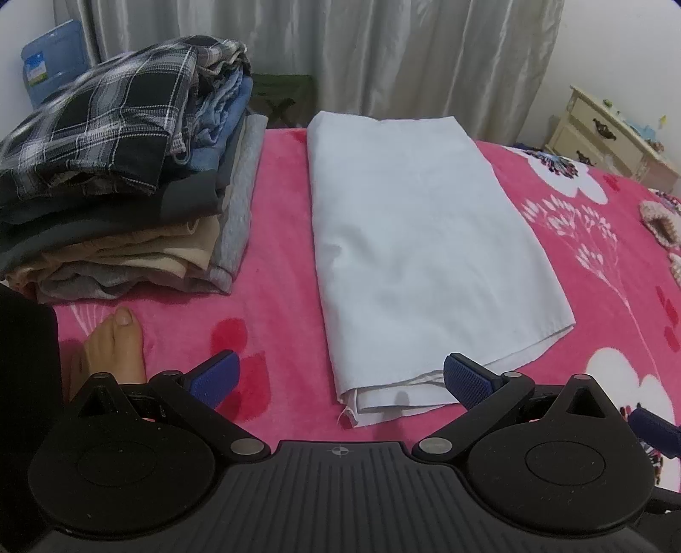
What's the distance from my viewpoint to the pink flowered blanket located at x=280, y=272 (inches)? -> About 10.2 in
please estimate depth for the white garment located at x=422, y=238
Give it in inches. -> About 10.5 in
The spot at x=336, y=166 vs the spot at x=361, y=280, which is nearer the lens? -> The spot at x=361, y=280
